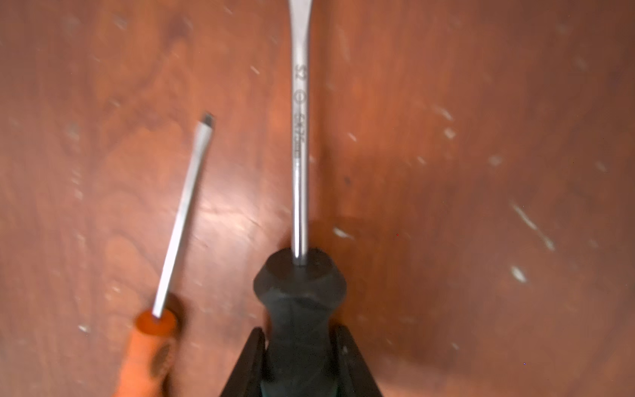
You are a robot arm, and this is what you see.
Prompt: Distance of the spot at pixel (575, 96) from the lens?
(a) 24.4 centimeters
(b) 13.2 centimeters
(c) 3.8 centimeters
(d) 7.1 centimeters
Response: (d) 7.1 centimeters

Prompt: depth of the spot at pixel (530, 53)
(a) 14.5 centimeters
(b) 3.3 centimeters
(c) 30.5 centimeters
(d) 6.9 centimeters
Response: (d) 6.9 centimeters

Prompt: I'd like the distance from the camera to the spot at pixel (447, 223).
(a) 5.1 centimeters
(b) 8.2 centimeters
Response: (b) 8.2 centimeters

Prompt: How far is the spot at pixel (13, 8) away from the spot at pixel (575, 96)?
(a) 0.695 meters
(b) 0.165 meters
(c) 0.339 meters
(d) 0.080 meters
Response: (b) 0.165 meters

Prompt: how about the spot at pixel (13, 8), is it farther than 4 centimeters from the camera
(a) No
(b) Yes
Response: (b) Yes

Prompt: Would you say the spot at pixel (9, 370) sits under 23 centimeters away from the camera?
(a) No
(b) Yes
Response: (b) Yes

